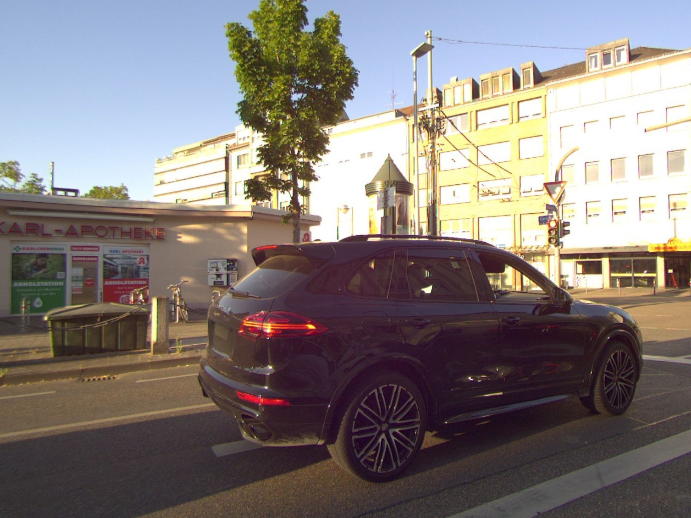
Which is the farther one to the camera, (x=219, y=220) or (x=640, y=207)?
(x=640, y=207)

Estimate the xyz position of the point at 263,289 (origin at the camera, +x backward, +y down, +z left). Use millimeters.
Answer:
(-3164, 200, 567)

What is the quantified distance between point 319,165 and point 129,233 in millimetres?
35749

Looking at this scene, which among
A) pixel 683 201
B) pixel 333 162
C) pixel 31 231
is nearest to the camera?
pixel 31 231

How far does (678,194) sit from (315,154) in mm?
32028

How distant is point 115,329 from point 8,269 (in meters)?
10.0

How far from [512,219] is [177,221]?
2948cm

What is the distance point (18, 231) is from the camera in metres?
15.8

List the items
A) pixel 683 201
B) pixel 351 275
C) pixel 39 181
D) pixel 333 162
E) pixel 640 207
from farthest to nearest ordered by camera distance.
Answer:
pixel 333 162 → pixel 39 181 → pixel 640 207 → pixel 683 201 → pixel 351 275

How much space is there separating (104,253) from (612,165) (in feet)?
127

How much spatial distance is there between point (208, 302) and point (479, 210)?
128 ft

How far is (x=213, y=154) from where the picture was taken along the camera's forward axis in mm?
62165

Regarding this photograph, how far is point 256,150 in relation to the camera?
10178 mm

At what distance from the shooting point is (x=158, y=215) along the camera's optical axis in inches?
702

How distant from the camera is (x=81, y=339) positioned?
8.51 metres

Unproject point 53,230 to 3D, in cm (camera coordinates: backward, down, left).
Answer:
(-1634, -95, 1024)

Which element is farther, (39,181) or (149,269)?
(39,181)

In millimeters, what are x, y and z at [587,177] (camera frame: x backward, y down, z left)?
(-40501, -7191, -22233)

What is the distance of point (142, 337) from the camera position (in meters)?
9.75

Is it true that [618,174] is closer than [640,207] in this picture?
No

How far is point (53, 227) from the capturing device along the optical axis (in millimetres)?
16282

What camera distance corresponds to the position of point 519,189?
126 ft

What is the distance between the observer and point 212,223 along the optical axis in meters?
18.4
